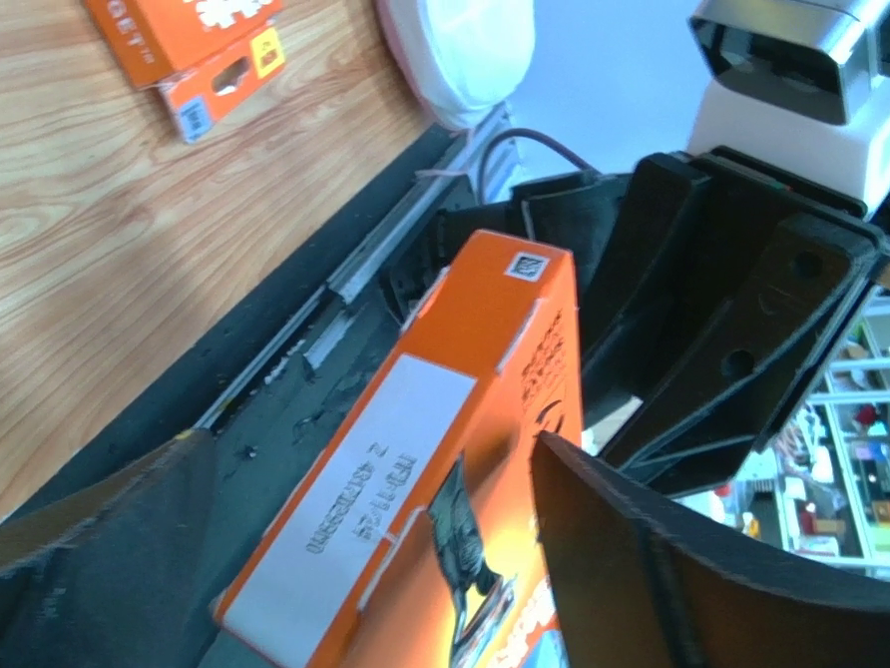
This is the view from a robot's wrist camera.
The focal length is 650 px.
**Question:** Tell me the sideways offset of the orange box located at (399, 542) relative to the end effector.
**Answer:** The side-to-side move that centers the gripper on the orange box located at (399, 542) is 0.005 meters right.

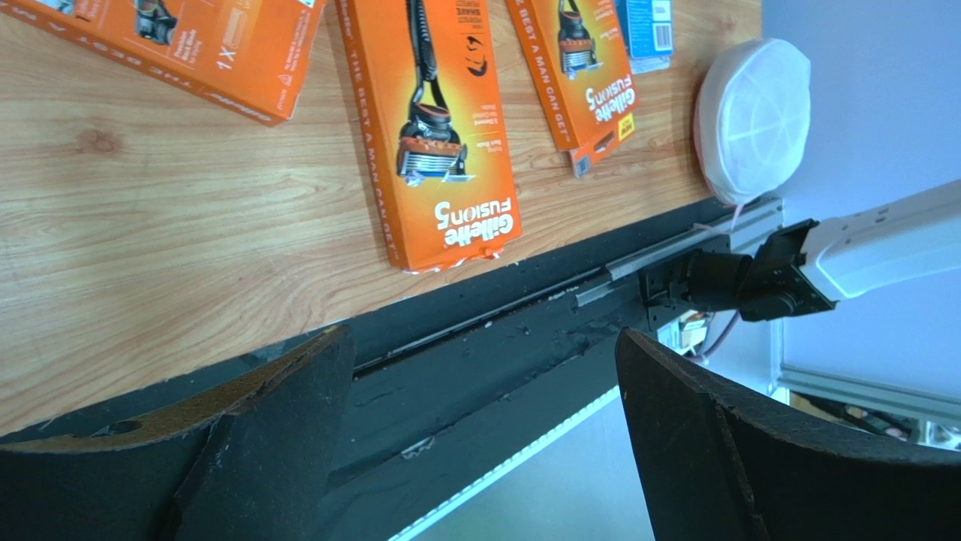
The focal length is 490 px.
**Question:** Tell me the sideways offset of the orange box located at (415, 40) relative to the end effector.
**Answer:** The side-to-side move that centers the gripper on the orange box located at (415, 40) is 0.044 meters left.

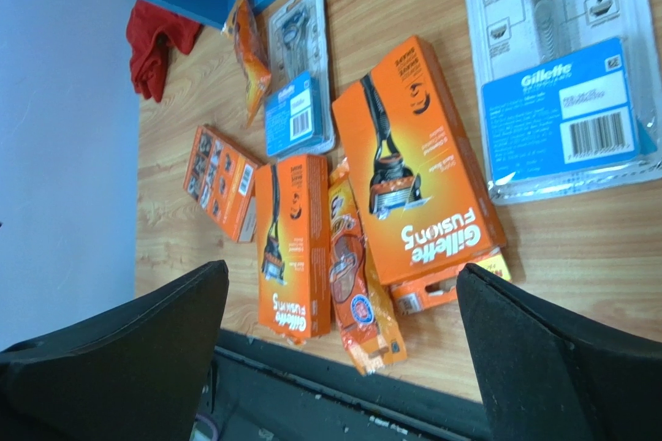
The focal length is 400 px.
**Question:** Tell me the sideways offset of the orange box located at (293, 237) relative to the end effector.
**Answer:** The side-to-side move that centers the gripper on the orange box located at (293, 237) is 0.047 meters left.

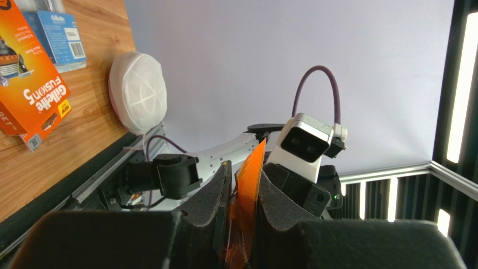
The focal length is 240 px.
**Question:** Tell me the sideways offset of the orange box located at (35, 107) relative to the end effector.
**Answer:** The side-to-side move that centers the gripper on the orange box located at (35, 107) is 0.248 meters left.

